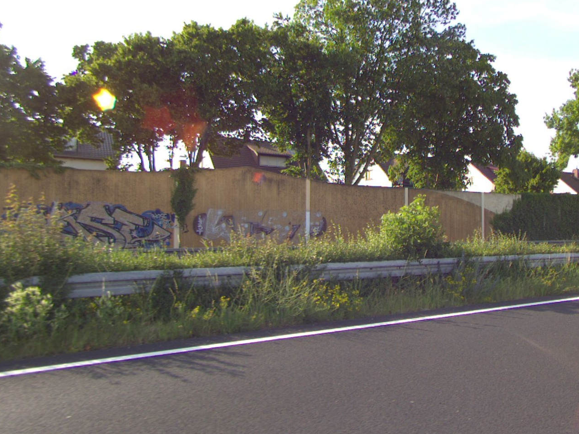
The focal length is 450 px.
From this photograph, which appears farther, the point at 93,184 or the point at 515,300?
the point at 93,184

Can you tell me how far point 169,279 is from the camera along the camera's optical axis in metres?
6.51

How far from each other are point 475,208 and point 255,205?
14157 millimetres

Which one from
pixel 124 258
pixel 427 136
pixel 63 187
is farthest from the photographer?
pixel 427 136

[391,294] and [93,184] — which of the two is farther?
[93,184]

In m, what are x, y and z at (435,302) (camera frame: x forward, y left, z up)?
(7.54, -2.53, -1.42)

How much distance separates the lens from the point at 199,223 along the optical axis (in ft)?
62.6

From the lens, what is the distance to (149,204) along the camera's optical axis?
18.3 m

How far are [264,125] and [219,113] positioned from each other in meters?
2.44

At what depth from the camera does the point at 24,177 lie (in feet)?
54.0

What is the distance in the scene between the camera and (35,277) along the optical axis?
5.86m

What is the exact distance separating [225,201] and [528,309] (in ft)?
47.6

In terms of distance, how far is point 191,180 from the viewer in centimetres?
1896

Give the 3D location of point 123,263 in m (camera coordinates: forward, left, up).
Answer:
(6.33, 2.25, -0.60)

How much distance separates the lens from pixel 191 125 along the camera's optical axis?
2378 cm

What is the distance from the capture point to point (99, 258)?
6.40 metres

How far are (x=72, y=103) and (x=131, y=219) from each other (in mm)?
6681

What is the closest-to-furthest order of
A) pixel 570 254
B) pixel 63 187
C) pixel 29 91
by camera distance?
pixel 570 254 → pixel 63 187 → pixel 29 91

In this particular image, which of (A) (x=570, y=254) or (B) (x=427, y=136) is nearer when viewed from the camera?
(A) (x=570, y=254)

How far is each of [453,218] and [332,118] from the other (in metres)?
8.98

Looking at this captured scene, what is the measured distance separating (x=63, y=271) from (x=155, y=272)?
1.10m

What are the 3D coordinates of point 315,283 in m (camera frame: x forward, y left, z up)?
(7.38, -0.44, -1.06)

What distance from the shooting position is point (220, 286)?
6.84 meters
